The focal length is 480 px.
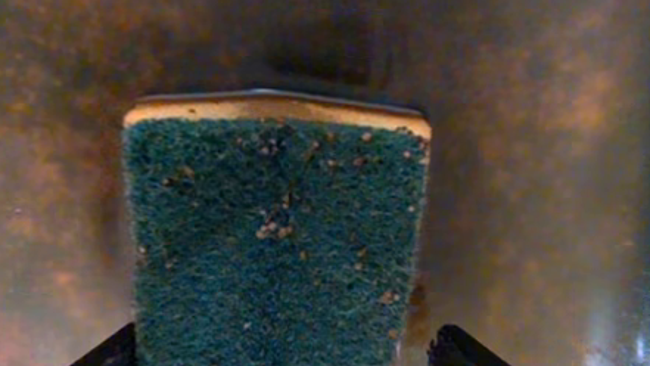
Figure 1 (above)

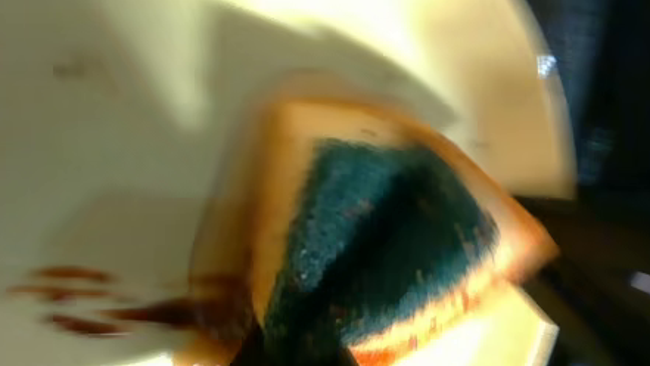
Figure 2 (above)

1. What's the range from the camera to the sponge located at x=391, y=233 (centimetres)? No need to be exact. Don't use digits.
nine centimetres
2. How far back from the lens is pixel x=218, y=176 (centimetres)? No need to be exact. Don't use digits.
eight centimetres
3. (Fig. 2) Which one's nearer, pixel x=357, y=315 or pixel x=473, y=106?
pixel x=357, y=315
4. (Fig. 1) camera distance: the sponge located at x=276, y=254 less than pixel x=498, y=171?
yes
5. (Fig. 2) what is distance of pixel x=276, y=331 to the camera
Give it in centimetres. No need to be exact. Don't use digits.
seven centimetres
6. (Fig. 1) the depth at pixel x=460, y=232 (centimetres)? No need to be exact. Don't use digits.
eleven centimetres
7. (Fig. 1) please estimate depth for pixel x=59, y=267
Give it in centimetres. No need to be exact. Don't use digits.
ten centimetres
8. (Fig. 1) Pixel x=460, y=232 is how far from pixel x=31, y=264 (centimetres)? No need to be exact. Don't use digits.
ten centimetres
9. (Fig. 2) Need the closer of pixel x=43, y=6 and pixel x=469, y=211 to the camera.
pixel x=43, y=6
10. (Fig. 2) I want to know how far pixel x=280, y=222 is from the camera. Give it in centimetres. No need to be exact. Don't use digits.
eight centimetres
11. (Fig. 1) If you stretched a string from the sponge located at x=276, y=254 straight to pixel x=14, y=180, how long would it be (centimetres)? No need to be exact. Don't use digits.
seven centimetres
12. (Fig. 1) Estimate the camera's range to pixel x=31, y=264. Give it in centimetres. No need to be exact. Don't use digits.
ten centimetres
